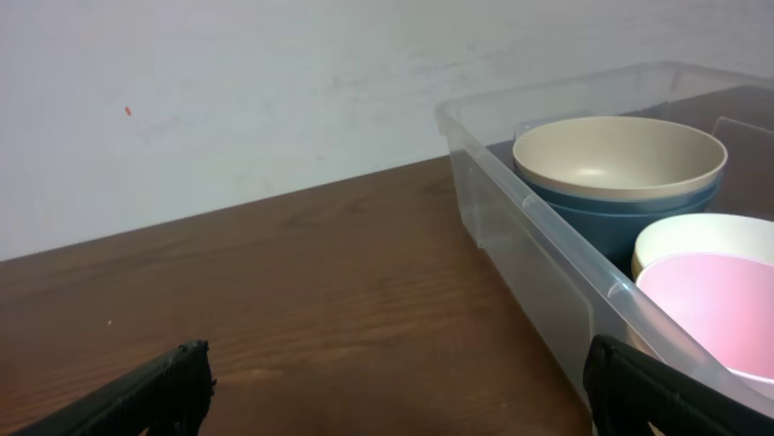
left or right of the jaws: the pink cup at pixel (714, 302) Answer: Right.
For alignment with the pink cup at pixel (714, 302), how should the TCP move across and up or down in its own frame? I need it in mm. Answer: Right by 168mm; down by 55mm.
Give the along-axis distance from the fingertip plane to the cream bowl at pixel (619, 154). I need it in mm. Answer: Approx. 324mm.
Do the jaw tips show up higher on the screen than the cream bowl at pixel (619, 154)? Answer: No.
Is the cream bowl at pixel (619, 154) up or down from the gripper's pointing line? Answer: Down.
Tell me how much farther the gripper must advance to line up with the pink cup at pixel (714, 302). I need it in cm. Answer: Approx. 9.2cm.
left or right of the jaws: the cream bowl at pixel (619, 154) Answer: Right.
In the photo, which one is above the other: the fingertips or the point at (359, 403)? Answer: The fingertips.
